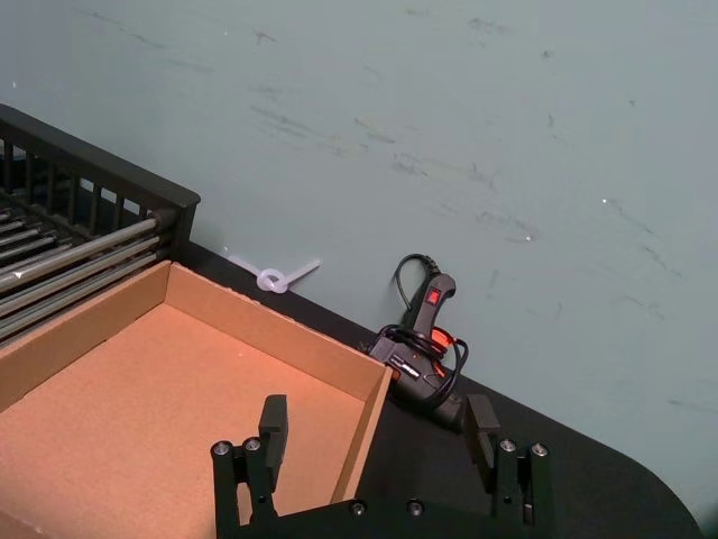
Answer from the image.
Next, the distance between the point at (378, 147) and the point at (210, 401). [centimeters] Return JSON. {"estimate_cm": 23.8}
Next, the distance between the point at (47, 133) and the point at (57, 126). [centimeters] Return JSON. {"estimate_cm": 14.1}
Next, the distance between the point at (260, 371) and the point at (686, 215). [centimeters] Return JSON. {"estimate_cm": 33.6}
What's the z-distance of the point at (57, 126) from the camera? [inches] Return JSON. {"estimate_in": 18.9}
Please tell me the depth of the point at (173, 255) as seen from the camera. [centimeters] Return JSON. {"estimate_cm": 35.5}
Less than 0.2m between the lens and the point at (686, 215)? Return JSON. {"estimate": false}
